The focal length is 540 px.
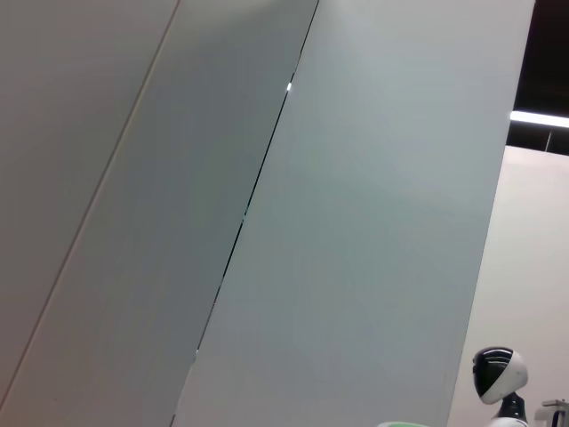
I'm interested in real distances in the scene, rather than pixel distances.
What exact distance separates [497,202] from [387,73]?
2.13m

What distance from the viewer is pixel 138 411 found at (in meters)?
0.75

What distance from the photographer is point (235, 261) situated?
0.93 metres

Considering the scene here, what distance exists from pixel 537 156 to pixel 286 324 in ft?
8.44

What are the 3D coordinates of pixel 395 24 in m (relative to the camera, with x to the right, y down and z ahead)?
(0.221, -0.363, 1.034)

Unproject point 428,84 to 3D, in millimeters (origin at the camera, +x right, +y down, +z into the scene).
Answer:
(269, -235, 978)

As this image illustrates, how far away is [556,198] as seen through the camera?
2.87 metres

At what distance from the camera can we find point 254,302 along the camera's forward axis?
90.2 cm

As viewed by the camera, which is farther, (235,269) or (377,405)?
(235,269)

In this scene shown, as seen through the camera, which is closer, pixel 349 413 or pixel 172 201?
pixel 172 201

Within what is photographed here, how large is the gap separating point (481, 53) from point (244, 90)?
449 mm

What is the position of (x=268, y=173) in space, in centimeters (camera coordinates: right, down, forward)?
(-1.7, -7.7, 97.8)

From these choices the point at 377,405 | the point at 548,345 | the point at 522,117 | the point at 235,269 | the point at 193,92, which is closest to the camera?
the point at 193,92

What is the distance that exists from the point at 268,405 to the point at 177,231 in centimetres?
31.6

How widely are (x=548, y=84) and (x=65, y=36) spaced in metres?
3.66

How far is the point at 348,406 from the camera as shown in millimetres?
821

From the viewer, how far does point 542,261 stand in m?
2.75

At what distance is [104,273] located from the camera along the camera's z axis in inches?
23.85

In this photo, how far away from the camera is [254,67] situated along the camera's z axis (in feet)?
2.82

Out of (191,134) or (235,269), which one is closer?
(191,134)

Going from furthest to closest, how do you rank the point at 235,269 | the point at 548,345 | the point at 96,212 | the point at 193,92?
the point at 548,345 > the point at 235,269 > the point at 193,92 > the point at 96,212

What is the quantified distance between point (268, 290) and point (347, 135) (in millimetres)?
311

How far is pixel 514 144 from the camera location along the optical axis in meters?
3.50
